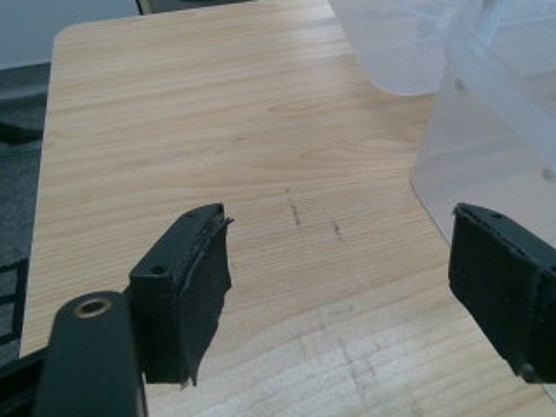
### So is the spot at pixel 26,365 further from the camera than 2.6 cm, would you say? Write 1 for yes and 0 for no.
1

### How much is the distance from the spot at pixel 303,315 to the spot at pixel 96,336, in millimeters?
166 mm

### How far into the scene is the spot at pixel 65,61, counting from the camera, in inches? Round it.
15 in

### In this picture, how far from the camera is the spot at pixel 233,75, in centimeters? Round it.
41 cm

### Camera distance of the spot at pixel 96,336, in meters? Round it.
0.06 m

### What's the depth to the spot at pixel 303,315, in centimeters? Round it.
22 cm

